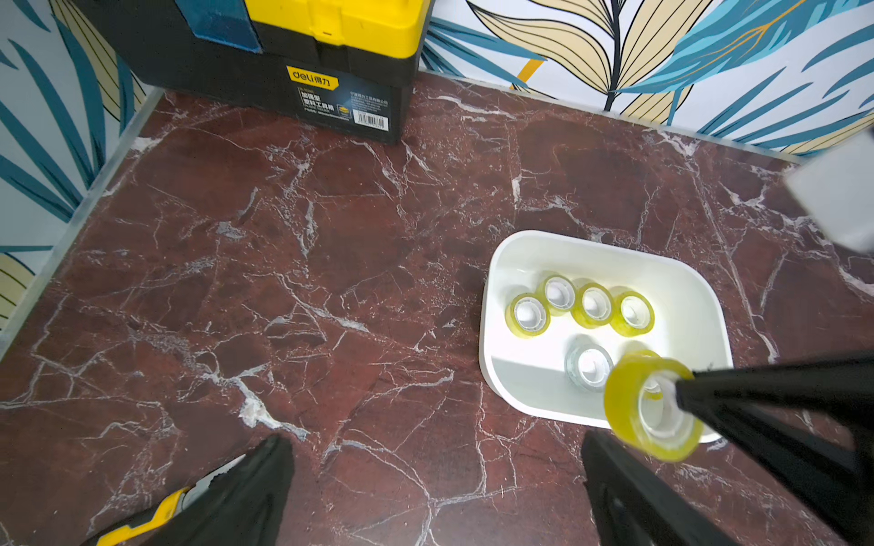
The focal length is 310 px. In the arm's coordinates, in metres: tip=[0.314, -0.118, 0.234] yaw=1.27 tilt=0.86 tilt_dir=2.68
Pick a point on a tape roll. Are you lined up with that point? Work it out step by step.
Tape roll: at (651, 423)
Where the gripper would land if it went straight down: (395, 414)
Gap right in the image ≈ 0.122 m
Gap up in the image ≈ 0.001 m
Image right, in the arm's axes = (cos(yaw), sin(yaw)) = (cos(1.27), sin(1.27)) = (0.296, 0.955)
Image up, in the arm's axes = (-sin(yaw), cos(yaw)) = (-0.955, 0.296)
Move = gap right × image right + gap up × image up = 0.122 × (0.296, 0.955) + 0.001 × (-0.955, 0.296) = (0.035, 0.117) m
New position = tip + move = (0.314, -0.118) + (0.035, 0.117) = (0.349, -0.001) m
Distance to move = √(0.035² + 0.117²) = 0.122 m
Lined up (within 0.02 m)? 0.122 ≥ 0.02, so no
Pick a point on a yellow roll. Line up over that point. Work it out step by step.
Yellow roll: at (632, 321)
Where the gripper would land if it went straight down: (395, 414)
Gap right in the image ≈ 0.268 m
Gap up in the image ≈ 0.092 m
Image right, in the arm's axes = (cos(yaw), sin(yaw)) = (cos(1.27), sin(1.27)) = (0.296, 0.955)
Image up, in the arm's axes = (-sin(yaw), cos(yaw)) = (-0.955, 0.296)
Move = gap right × image right + gap up × image up = 0.268 × (0.296, 0.955) + 0.092 × (-0.955, 0.296) = (-0.009, 0.283) m
New position = tip + move = (0.314, -0.118) + (-0.009, 0.283) = (0.305, 0.165) m
Distance to move = √((-0.009)² + 0.283²) = 0.283 m
Lined up before moving (within 0.02 m)? 0.283 ≥ 0.02, so no
